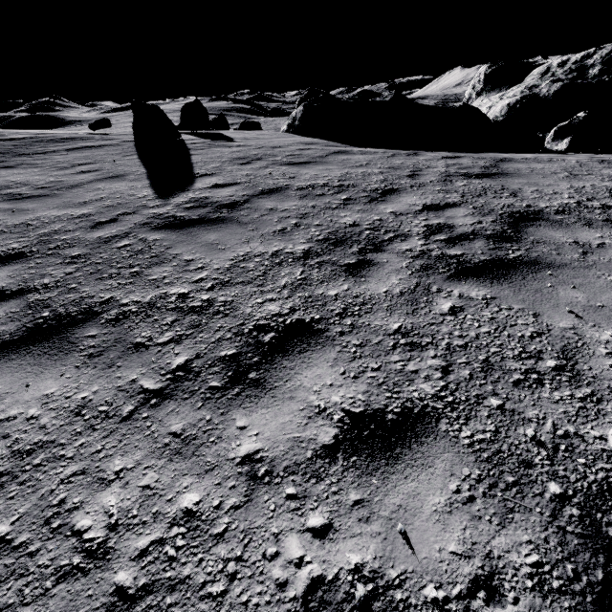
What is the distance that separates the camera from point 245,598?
1.26m

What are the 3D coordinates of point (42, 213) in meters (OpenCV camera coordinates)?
(-4.57, -1.60, 5.30)

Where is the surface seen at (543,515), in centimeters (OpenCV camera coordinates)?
(112, 99, 144)

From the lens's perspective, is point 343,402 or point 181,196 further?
point 181,196

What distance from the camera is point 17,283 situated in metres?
3.47

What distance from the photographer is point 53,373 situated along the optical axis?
233 cm

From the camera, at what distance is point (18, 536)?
58.1 inches

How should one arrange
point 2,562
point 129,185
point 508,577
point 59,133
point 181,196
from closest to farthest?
point 508,577 < point 2,562 < point 181,196 < point 129,185 < point 59,133

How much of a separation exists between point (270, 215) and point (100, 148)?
9.29 metres

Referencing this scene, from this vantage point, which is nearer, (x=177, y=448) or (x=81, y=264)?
(x=177, y=448)

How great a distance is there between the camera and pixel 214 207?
17.0 ft

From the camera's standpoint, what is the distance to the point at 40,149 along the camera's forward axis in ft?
34.9

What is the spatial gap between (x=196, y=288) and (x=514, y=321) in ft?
9.81

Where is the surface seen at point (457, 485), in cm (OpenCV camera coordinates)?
(78, 92, 157)

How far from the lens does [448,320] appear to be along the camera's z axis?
8.55 ft

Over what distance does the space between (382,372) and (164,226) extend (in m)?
4.01

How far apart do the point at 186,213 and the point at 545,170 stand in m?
7.22

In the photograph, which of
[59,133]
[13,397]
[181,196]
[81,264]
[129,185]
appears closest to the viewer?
[13,397]

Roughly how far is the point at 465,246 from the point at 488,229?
0.69 metres

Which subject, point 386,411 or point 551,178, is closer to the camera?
point 386,411

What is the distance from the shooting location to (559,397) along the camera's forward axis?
1954 millimetres

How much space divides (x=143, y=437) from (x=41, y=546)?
1.96ft

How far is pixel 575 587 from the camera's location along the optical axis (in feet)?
4.07
